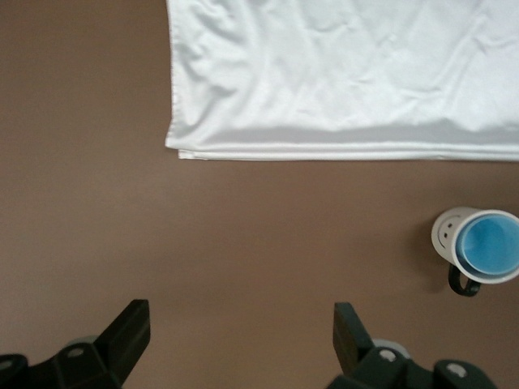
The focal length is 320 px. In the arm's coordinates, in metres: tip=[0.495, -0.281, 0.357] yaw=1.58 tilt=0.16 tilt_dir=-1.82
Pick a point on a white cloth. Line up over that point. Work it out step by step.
White cloth: at (280, 79)
Going straight down, the gripper lands at: (290, 224)
Error right in the picture ~ -0.012 m
Error up in the picture ~ 0.237 m
Picture right, in the arm's axes = (cos(yaw), sin(yaw)) = (cos(1.58), sin(1.58)) = (-0.009, 1.000)
Picture up, in the arm's axes = (-sin(yaw), cos(yaw)) = (-1.000, -0.009)
Move = error right * picture right + error up * picture up = -0.012 * (-0.009, 1.000) + 0.237 * (-1.000, -0.009) = (-0.237, -0.014) m
New position = tip + move = (0.495, -0.281) + (-0.237, -0.014) = (0.258, -0.295) m
Distance to move = sqrt((-0.237)**2 + (-0.014)**2) = 0.237 m
Lined up already (within 0.02 m)? 0.237 >= 0.02, so no
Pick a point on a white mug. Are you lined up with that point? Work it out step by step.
White mug: at (478, 239)
Going straight down, the gripper lands at: (290, 224)
Error right in the picture ~ 0.259 m
Error up in the picture ~ -0.012 m
Picture right, in the arm's axes = (cos(yaw), sin(yaw)) = (cos(1.58), sin(1.58)) = (-0.009, 1.000)
Picture up, in the arm's axes = (-sin(yaw), cos(yaw)) = (-1.000, -0.009)
Move = error right * picture right + error up * picture up = 0.259 * (-0.009, 1.000) + (-0.012) * (-1.000, -0.009) = (0.010, 0.259) m
New position = tip + move = (0.495, -0.281) + (0.010, 0.259) = (0.505, -0.022) m
Distance to move = sqrt(0.010**2 + 0.259**2) = 0.259 m
Lined up (within 0.02 m)? 0.259 >= 0.02, so no
